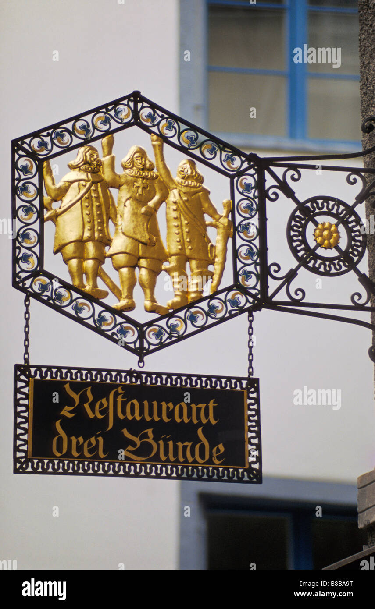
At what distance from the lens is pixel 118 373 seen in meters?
4.82

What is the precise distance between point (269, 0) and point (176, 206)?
428 centimetres

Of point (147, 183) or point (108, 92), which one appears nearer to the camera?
point (147, 183)

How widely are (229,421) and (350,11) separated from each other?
5.21 m

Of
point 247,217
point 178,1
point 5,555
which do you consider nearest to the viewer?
point 247,217

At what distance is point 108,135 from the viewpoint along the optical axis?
5.10 m

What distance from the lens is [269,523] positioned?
7723mm

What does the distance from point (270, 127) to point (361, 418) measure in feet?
7.69

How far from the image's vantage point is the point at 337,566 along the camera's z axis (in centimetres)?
470

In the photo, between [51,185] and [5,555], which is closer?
[51,185]

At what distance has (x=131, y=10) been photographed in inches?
334

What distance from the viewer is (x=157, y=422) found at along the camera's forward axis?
4.70 metres

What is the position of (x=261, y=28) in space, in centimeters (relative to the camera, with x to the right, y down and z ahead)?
(58, -218, 889)

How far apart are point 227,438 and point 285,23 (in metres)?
5.03

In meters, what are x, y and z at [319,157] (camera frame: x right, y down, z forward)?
(0.58, -0.64, 4.91)

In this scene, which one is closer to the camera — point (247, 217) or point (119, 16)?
point (247, 217)

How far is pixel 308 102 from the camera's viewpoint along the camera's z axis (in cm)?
880

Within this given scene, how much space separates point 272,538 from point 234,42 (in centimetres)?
382

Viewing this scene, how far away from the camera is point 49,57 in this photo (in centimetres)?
830

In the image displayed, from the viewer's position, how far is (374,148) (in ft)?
16.2

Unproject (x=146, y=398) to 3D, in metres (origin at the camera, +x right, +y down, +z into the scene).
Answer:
(-0.17, 0.40, 4.74)

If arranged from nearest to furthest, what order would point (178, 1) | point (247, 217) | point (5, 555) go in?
1. point (247, 217)
2. point (5, 555)
3. point (178, 1)

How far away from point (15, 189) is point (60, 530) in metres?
3.11
